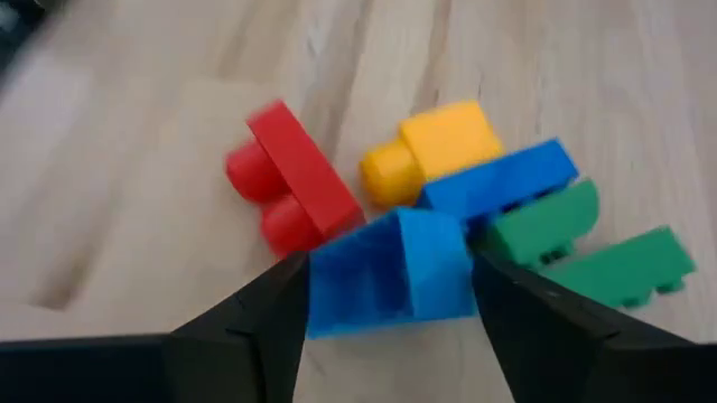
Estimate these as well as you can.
**A caption banner slides in from one edge of the photo. From which edge, top or bottom, must it come to cover the blue brick near 411,246 before the orange-yellow brick near 446,140?**
bottom

**If sunlight bounced off a mirror at the blue brick near 411,246 and landed on the small green brick near 643,264, which way in the frame would the reflected light travel, left or right?**
right

**Does nudging the orange-yellow brick near 446,140 on its left side, as the camera sees it, move it closer or farther, relative to the small green brick near 643,264?**
closer

